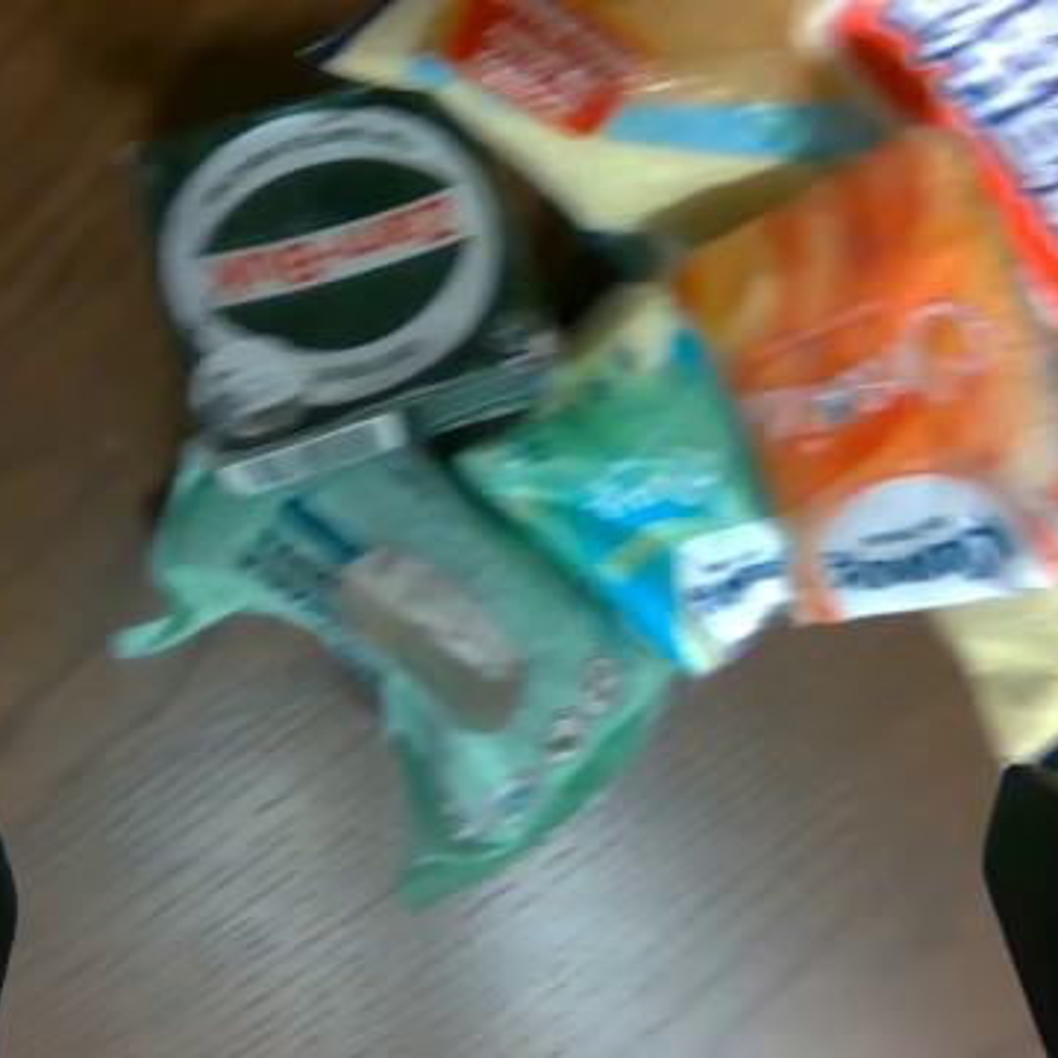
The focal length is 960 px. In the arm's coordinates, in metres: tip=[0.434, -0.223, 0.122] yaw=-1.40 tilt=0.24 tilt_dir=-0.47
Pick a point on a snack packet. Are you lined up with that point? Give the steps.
Snack packet: at (342, 254)
Going straight down, the gripper lands at: (403, 597)
Error right in the image ~ -0.009 m
Error up in the image ~ 0.064 m
Image right, in the arm's axes = (cos(yaw), sin(yaw)) = (cos(-1.40), sin(-1.40)) = (0.170, -0.985)
Image up, in the arm's axes = (-sin(yaw), cos(yaw)) = (0.985, 0.170)
Move = error right * image right + error up * image up = -0.009 * (0.170, -0.985) + 0.064 * (0.985, 0.170) = (0.062, 0.020) m
New position = tip + move = (0.434, -0.223) + (0.062, 0.020) = (0.496, -0.203) m
Distance to move = sqrt(0.062**2 + 0.020**2) = 0.065 m
Lined up (within 0.02 m)? 0.065 >= 0.02, so no
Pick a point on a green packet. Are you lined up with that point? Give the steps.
Green packet: at (360, 553)
Going straight down, the gripper lands at: (403, 597)
Error right in the image ~ -0.008 m
Error up in the image ~ 0.008 m
Image right, in the arm's axes = (cos(yaw), sin(yaw)) = (cos(-1.40), sin(-1.40)) = (0.170, -0.985)
Image up, in the arm's axes = (-sin(yaw), cos(yaw)) = (0.985, 0.170)
Move = error right * image right + error up * image up = -0.008 * (0.170, -0.985) + 0.008 * (0.985, 0.170) = (0.007, 0.009) m
New position = tip + move = (0.434, -0.223) + (0.007, 0.009) = (0.441, -0.214) m
Distance to move = sqrt(0.007**2 + 0.009**2) = 0.011 m
Lined up (within 0.02 m)? 0.011 < 0.02, so yes
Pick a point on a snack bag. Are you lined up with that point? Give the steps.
Snack bag: at (850, 298)
Going straight down, the gripper lands at: (403, 597)
Error right in the image ~ 0.073 m
Error up in the image ~ 0.056 m
Image right, in the arm's axes = (cos(yaw), sin(yaw)) = (cos(-1.40), sin(-1.40)) = (0.170, -0.985)
Image up, in the arm's axes = (-sin(yaw), cos(yaw)) = (0.985, 0.170)
Move = error right * image right + error up * image up = 0.073 * (0.170, -0.985) + 0.056 * (0.985, 0.170) = (0.068, -0.062) m
New position = tip + move = (0.434, -0.223) + (0.068, -0.062) = (0.502, -0.285) m
Distance to move = sqrt(0.068**2 + (-0.062)**2) = 0.092 m
Lined up (within 0.02 m)? 0.092 >= 0.02, so no
